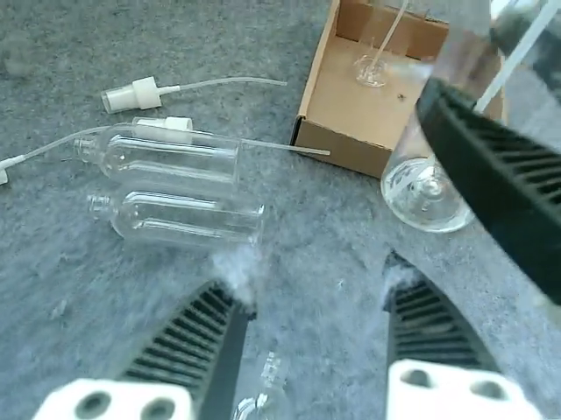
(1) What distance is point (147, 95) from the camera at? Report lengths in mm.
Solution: 307 millimeters
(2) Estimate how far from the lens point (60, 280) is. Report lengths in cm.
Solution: 25.3 centimeters
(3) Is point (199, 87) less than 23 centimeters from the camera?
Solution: no
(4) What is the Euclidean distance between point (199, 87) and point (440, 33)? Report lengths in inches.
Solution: 8.6 inches
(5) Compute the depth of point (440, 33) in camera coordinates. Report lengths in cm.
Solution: 35.5 centimeters
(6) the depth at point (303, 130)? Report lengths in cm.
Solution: 28.9 centimeters
